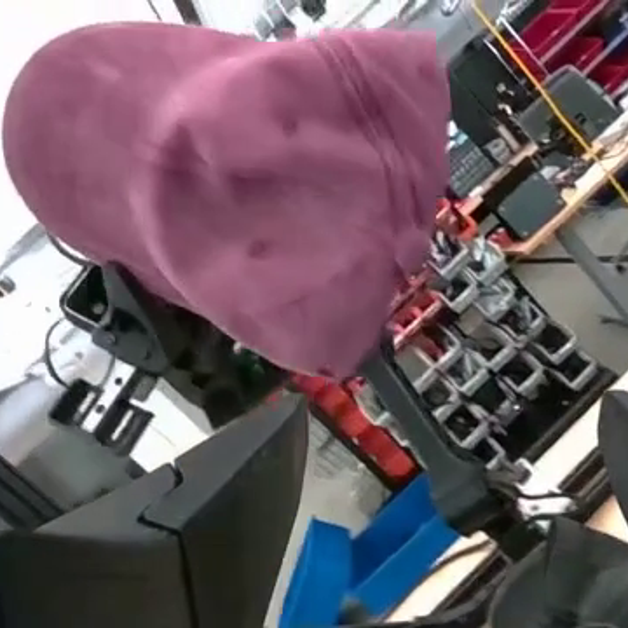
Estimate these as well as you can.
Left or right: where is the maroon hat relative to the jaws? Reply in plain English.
I'm going with left.
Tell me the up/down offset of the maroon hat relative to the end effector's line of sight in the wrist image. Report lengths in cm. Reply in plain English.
Nudge it 0.6 centimetres up.
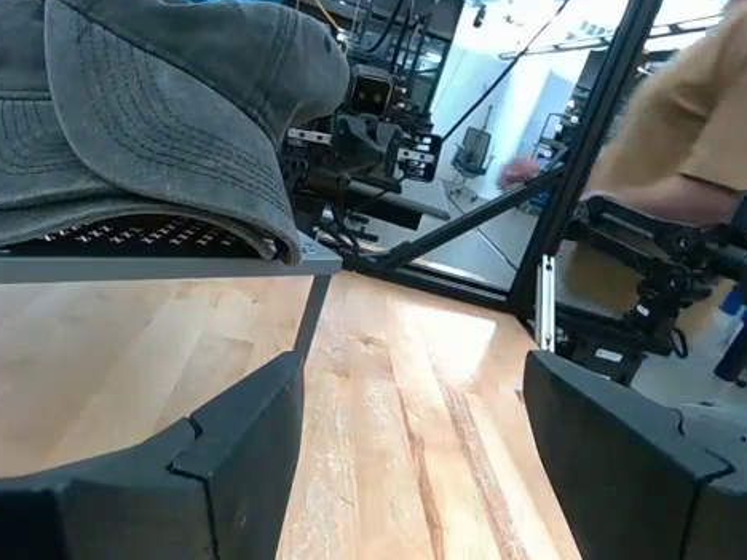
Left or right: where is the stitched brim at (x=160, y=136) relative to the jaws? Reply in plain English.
I'm going with left.
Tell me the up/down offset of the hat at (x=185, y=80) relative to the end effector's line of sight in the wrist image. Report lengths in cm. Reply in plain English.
Nudge it 6.0 centimetres up.
